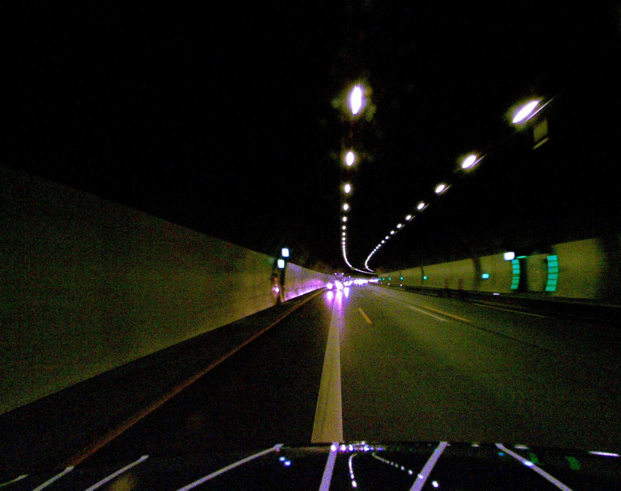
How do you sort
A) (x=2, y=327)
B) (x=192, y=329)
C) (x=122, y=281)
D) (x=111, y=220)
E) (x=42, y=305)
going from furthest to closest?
(x=192, y=329)
(x=122, y=281)
(x=111, y=220)
(x=42, y=305)
(x=2, y=327)

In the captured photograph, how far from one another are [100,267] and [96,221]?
0.86m

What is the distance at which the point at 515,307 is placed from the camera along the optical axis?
39.8ft

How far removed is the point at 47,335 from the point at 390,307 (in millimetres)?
13860

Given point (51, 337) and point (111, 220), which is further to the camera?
point (111, 220)

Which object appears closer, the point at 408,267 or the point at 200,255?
the point at 200,255

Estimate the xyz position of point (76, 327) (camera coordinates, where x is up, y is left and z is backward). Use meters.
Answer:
(-1.34, 3.74, -5.35)

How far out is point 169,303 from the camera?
26.9 ft

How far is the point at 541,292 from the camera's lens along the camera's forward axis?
59.6 ft

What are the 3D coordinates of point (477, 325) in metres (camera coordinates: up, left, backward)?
(-2.47, -5.23, -9.29)

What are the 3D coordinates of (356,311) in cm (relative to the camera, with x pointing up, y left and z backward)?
(-313, -223, -1459)

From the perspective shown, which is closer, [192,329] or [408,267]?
[192,329]

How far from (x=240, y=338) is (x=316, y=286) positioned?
141ft

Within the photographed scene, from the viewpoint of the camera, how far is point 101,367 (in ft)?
18.3

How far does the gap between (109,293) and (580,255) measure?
790 inches

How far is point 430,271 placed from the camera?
43.2 meters

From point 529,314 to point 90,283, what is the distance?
502 inches

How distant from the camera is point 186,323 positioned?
874cm

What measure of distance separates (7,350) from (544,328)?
442 inches

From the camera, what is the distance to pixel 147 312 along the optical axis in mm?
7271

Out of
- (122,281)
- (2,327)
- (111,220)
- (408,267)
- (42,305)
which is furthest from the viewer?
(408,267)

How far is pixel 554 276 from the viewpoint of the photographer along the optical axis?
56.9 feet

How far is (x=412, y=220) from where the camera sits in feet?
111
